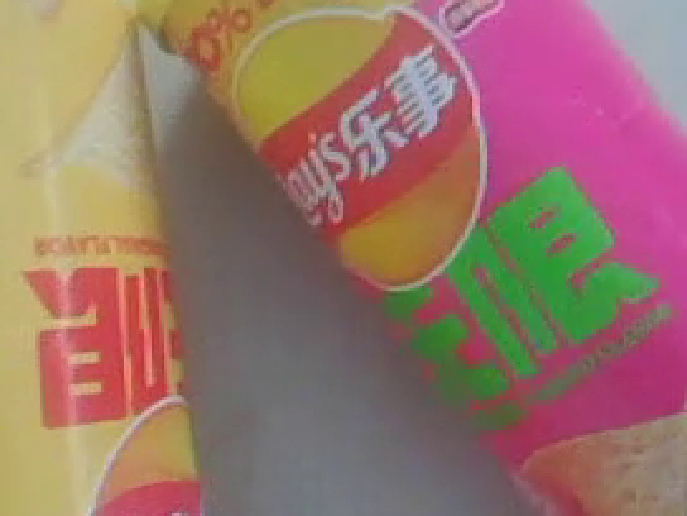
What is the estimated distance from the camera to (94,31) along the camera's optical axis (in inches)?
7.65

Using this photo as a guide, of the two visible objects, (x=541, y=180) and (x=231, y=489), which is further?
(x=231, y=489)

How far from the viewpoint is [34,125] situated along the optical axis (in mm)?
184

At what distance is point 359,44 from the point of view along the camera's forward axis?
0.604 ft

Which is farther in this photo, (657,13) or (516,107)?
(657,13)

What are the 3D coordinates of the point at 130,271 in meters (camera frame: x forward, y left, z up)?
(0.190, 0.033, -0.002)

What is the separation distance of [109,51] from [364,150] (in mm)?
44

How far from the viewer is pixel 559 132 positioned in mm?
179

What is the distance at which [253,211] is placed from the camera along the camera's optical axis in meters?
0.253

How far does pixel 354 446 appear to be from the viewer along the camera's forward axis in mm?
246

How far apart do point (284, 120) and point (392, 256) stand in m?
0.027

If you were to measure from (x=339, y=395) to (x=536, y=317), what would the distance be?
7.4 centimetres

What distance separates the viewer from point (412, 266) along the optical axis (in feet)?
0.628

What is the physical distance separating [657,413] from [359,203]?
5.4cm

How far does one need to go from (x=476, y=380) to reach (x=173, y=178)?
3.51 inches

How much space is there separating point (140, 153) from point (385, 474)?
0.086 metres

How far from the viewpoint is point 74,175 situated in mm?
186

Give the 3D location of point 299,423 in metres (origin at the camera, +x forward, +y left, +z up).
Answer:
(0.247, 0.009, -0.033)

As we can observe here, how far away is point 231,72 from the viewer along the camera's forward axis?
7.81 inches

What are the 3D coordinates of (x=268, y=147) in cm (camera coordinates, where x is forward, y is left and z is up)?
(20.2, 1.2, 1.8)
